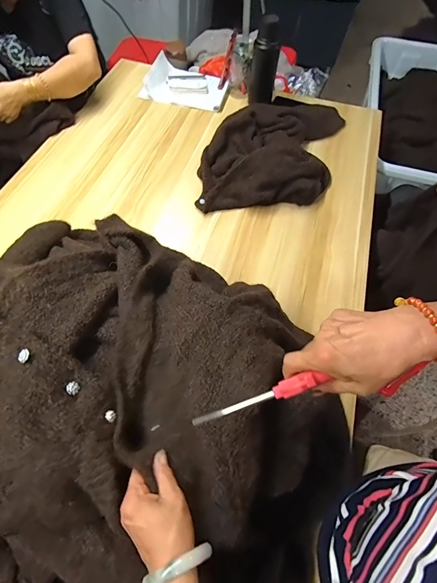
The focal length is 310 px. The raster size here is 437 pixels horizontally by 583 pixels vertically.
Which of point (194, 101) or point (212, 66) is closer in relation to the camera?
point (194, 101)

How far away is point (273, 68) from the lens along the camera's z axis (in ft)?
3.221

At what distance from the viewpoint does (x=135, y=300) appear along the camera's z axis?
44.0 cm

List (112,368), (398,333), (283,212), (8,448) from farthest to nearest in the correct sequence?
(283,212) → (112,368) → (8,448) → (398,333)

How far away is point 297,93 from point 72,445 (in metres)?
1.251

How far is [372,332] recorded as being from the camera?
0.295 meters

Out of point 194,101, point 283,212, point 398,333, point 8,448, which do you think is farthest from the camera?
point 194,101

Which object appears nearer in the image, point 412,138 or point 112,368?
point 112,368

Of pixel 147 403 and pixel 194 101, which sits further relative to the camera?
pixel 194 101

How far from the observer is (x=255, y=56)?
928mm

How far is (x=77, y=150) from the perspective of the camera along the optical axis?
0.943 metres

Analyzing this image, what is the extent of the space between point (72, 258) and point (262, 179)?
53.4 cm

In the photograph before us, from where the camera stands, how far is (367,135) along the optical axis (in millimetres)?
1008

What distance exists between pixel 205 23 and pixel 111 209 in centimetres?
195.4

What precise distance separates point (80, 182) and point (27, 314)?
0.647 m

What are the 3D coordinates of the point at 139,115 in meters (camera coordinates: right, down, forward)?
(-0.261, -0.583, 1.037)

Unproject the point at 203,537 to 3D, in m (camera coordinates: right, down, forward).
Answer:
(-0.015, 0.260, 0.330)

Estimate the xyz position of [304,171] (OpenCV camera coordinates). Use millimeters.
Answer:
(221, -308, 805)

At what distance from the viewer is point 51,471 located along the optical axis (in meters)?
0.329

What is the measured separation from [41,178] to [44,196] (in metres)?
0.058

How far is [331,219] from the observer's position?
84.9 centimetres

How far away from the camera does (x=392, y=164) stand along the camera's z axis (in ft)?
3.365

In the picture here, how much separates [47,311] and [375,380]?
0.378m
